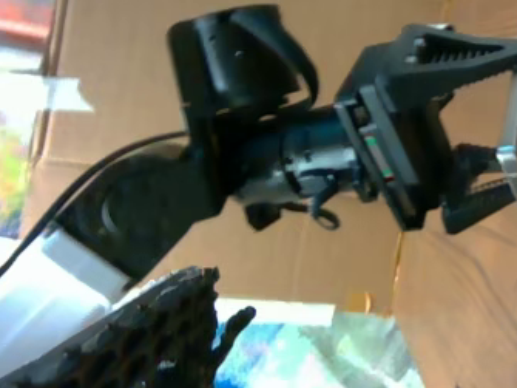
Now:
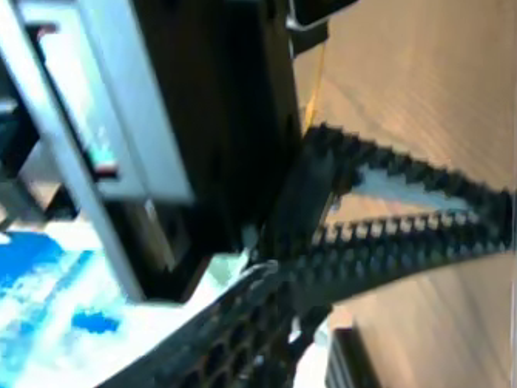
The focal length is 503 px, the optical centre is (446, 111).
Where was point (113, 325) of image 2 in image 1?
out of view
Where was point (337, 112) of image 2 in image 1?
hidden
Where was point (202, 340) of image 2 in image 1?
on the gripper
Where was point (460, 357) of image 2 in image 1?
out of view
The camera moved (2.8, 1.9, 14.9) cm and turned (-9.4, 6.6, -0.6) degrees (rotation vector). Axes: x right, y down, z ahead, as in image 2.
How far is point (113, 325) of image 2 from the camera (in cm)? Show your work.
Match in image 1: out of view, so can't triangulate
Depth ≈ 76.9 cm
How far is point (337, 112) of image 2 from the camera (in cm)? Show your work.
Match in image 1: hidden, so can't triangulate
Depth ≈ 63.8 cm
